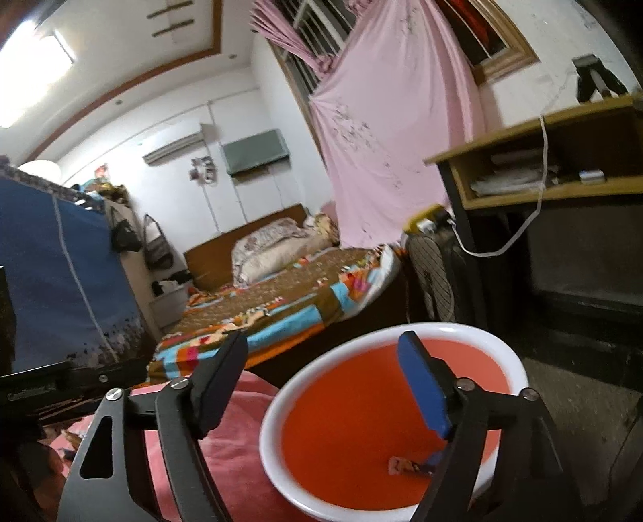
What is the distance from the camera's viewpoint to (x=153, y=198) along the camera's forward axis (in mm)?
2312

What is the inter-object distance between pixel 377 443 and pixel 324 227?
2096 mm

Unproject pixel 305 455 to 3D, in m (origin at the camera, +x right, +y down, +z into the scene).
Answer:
(-0.015, 0.205, 0.213)

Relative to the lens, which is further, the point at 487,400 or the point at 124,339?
the point at 124,339

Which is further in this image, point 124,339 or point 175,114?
point 175,114

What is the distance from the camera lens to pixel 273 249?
84.79 inches

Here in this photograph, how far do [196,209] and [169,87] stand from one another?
6.024ft

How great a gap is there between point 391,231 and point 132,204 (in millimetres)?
2787

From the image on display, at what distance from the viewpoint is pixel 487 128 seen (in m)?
0.61

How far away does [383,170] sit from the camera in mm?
1298

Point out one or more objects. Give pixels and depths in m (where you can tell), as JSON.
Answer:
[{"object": "orange basin", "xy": [282, 405], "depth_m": 0.261}, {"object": "wrapper", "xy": [410, 466]}]

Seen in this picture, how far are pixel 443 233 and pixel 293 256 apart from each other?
5.166ft

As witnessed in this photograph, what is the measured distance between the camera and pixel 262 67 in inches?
85.48

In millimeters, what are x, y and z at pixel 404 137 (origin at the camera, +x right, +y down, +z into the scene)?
(416, -633, 1029)

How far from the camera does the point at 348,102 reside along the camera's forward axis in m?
1.29

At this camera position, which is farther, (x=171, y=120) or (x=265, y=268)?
(x=171, y=120)

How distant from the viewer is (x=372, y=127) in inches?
47.45

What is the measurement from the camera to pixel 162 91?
83.88 inches
